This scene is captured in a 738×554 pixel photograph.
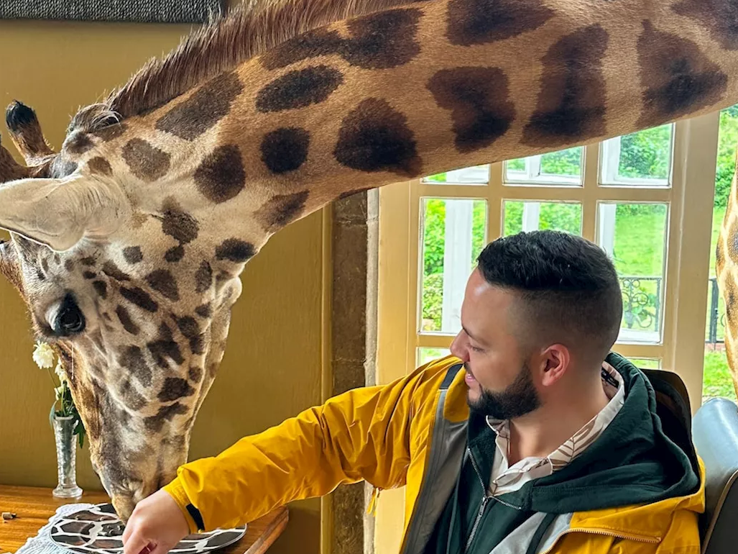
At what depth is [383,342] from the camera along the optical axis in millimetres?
2121

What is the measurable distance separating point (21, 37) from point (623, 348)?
5.01 feet

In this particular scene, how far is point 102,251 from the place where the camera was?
1.22 m

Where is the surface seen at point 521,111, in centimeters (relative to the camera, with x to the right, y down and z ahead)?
(20, -21, 115)

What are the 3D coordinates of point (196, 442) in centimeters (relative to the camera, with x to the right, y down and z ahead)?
(-39, 37, 201)

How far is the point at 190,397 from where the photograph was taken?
1.37 meters

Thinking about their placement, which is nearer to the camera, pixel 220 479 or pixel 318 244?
pixel 220 479

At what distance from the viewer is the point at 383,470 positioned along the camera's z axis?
1.49 m

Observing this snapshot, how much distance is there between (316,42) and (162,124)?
9.2 inches

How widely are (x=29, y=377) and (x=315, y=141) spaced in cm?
121

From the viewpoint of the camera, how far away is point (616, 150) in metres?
2.04

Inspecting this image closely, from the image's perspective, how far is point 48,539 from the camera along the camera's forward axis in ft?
5.67

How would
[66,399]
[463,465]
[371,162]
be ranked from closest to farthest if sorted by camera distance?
[371,162] < [463,465] < [66,399]

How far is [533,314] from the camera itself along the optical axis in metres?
1.24

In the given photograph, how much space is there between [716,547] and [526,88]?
657mm

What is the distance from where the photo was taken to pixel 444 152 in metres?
1.18

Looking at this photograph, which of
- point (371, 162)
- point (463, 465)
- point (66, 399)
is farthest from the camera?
point (66, 399)

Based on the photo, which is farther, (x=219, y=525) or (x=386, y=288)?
(x=386, y=288)

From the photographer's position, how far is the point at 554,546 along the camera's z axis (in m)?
1.18

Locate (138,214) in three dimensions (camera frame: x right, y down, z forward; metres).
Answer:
(-0.31, -0.08, 1.19)

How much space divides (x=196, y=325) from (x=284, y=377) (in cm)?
71

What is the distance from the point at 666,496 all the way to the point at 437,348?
996 millimetres

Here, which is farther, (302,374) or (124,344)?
(302,374)
